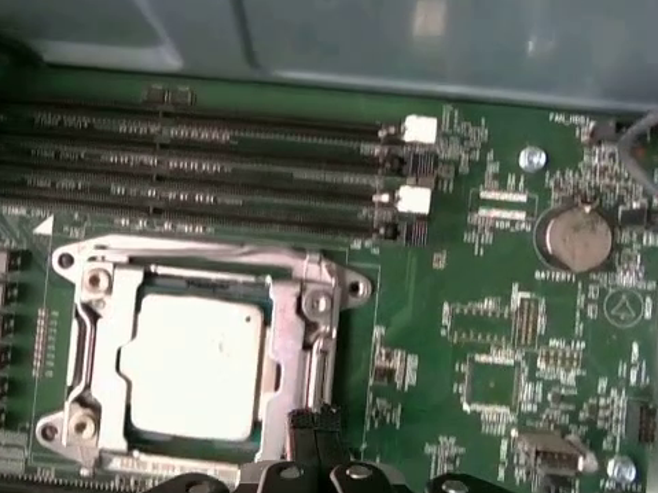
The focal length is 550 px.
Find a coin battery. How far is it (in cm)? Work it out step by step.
Position in the image: (572, 236)
Opposite edges: (536, 239), (613, 239)
Size in the image = 613 − 536 = 77 px
Actual size ≈ 2.3 cm
Depth = focal length × actual size / size in the image = 550 × 2.3 / 77 = 16.4 cm
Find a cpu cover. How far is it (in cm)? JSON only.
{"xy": [110, 341], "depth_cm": 17.0}
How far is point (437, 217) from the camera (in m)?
0.174
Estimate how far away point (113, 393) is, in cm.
16.9
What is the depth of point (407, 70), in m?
0.157
